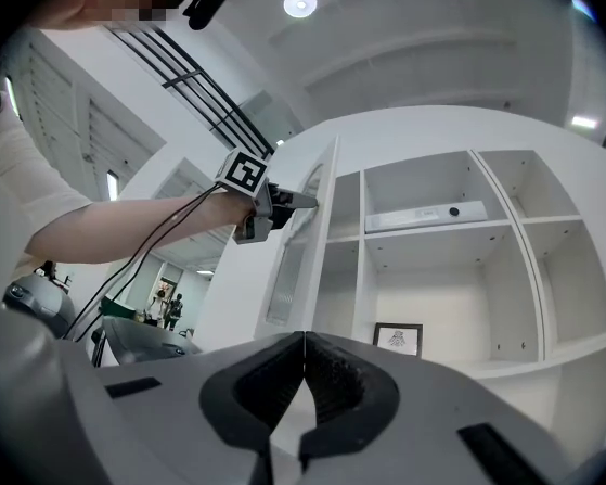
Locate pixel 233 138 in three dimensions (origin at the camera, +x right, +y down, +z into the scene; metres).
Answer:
(-0.929, -1.394, 1.914)

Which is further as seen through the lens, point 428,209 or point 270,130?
point 270,130

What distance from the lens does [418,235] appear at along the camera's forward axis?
35.5 centimetres

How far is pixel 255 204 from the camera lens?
268mm

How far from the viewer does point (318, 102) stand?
3381mm

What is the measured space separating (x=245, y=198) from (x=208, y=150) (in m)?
1.618

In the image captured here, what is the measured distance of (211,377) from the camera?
0.048m

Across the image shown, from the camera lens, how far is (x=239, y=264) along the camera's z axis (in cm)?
117.8

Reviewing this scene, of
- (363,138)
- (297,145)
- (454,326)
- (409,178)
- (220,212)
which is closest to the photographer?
(220,212)

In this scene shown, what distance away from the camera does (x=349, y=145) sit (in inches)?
48.17

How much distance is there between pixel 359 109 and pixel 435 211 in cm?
462.2

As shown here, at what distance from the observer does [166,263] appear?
4848mm

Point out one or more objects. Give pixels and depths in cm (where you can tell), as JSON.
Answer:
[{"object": "open door", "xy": [293, 247]}, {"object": "open shelves", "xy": [453, 296], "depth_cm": 38.8}]

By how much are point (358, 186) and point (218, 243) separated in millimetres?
3227

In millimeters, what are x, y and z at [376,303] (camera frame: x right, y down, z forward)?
(253, 208, 510)

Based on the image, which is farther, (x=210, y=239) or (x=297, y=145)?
(x=210, y=239)

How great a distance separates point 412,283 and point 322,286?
34.9 centimetres

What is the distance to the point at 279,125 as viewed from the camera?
3.753 m
